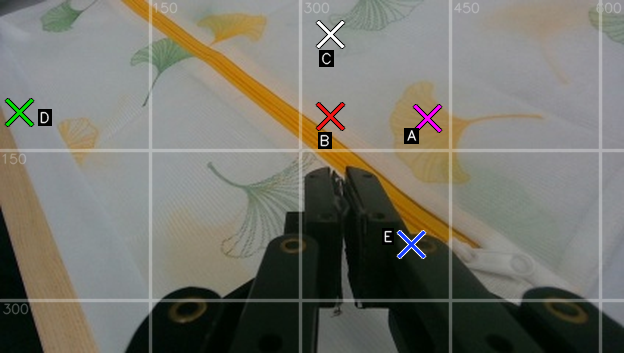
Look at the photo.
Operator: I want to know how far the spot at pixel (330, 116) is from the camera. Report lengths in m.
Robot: 0.153 metres.
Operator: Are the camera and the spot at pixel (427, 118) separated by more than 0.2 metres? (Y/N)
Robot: N
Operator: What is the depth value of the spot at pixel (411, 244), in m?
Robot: About 0.066 metres.
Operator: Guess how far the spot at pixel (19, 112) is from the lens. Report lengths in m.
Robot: The spot at pixel (19, 112) sits about 0.208 metres away.
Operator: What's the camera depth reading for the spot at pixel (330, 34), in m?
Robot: 0.181 metres.
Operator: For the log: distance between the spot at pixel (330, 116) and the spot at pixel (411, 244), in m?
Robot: I'd say 0.097 metres.
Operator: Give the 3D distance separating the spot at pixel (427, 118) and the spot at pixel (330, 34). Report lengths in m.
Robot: Best guess: 0.078 metres.
